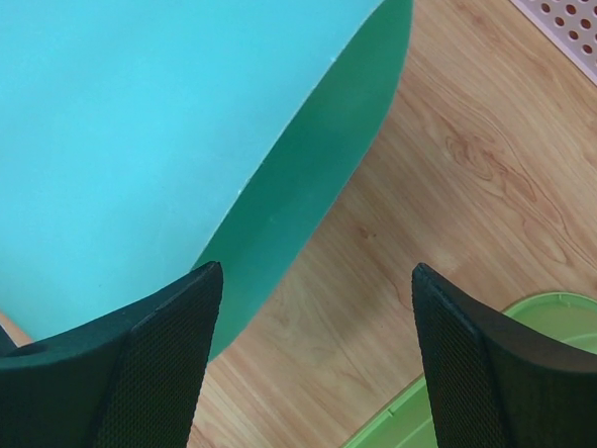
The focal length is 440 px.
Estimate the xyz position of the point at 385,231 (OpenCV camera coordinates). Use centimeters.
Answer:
(6.7, 0.5, 33.0)

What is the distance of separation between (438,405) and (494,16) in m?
0.330

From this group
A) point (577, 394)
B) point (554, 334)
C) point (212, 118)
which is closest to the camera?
point (577, 394)

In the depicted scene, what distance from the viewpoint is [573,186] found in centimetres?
31.6

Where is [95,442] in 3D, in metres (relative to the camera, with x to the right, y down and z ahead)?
(-0.033, 0.036, 0.075)

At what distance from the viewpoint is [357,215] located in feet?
1.091

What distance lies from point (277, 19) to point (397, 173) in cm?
21.0

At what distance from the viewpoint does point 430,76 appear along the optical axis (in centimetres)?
33.3

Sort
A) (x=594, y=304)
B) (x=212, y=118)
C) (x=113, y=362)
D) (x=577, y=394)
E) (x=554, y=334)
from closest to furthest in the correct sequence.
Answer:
(x=577, y=394)
(x=113, y=362)
(x=212, y=118)
(x=554, y=334)
(x=594, y=304)

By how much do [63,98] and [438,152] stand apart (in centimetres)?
25.9

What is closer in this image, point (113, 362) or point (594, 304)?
point (113, 362)

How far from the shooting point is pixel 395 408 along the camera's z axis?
12.51 inches

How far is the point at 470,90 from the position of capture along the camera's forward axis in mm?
329

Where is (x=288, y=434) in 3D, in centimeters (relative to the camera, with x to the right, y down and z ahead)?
(-0.7, 15.7, 32.8)

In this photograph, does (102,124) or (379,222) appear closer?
(102,124)

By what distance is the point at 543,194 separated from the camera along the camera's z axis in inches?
12.54

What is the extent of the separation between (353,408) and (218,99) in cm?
26.4

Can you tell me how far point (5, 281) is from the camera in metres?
0.159

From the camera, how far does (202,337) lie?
0.130 meters

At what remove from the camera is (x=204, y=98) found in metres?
0.140

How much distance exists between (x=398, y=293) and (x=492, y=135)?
143mm

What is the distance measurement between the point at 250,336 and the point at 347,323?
0.075m

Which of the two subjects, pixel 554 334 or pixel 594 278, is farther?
pixel 594 278
